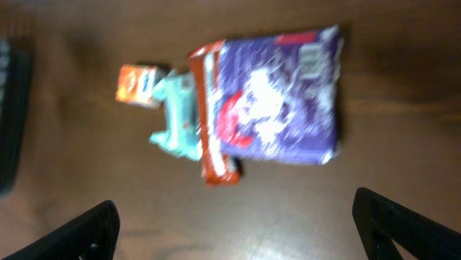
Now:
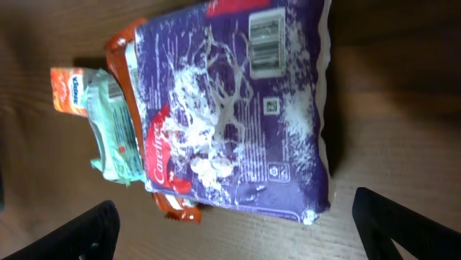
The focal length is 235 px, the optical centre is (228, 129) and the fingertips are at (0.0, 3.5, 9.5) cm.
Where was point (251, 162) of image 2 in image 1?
[295, 124]
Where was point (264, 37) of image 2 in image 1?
[309, 58]
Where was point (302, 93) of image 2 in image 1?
[327, 87]
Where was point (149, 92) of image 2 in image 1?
[226, 83]
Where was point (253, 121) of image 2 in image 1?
[299, 101]
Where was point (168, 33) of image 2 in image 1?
[247, 50]
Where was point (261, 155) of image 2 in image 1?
[302, 120]
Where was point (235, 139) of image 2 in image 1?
[287, 111]
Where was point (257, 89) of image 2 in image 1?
[303, 83]
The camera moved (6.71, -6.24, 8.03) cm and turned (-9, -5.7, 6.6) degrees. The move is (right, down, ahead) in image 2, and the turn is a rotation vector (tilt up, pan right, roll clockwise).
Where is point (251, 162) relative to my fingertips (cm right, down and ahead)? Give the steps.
In image 1: (295, 124)
Lens distortion: small
With the camera's turn undone = (295, 124) rotated by (9, 5.7, -6.6) degrees = (319, 76)
Parallax in y = 76 - 162 = -86 px
Pixels from centre = 76 - 129 = -53 px
Depth = (focal length * move down - pixels from centre * move ahead) / parallax = (235 * (-6.24) - (-53) * 8.03) / (-86) = (-1466.4 - (-425.59)) / (-86) = -1040.81 / (-86) = 12.1 cm
Right of the camera = (x - centre x) * depth / focal length = (251 - 228) * 12.1 / 235 = 1.2 cm
Down from the camera = (y - centre y) * depth / focal length = (162 - 129) * 12.1 / 235 = 1.7 cm
Offset = (right, down, depth) - fingertips = (1.2, 1.7, 12.1) - (0.0, 3.5, 9.5) = (1.2, -1.8, 2.6) cm
Between the fingers? no
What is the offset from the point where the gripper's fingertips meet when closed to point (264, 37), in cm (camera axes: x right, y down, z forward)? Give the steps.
In image 1: (309, 58)
Lens distortion: small
With the camera's turn undone = (309, 58) rotated by (9, 5.7, -6.6) degrees = (331, 0)
Parallax in x = 331 - 264 = 67 px
Pixels from centre = 331 - 228 = 103 px
Depth = (focal length * move right - pixels from centre * move ahead) / parallax = (235 * 6.71 - 103 * 8.03) / 67 = (1576.85 - 827.09) / 67 = 749.76 / 67 = 11.2 cm
Right of the camera = (x - centre x) * depth / focal length = (264 - 228) * 11.2 / 235 = 1.7 cm
Down from the camera = (y - centre y) * depth / focal length = (37 - 129) * 11.2 / 235 = -4.4 cm
Offset = (right, down, depth) - fingertips = (1.7, -4.4, 11.2) - (0.0, 3.5, 9.5) = (1.7, -7.9, 1.7) cm
Between the fingers? no
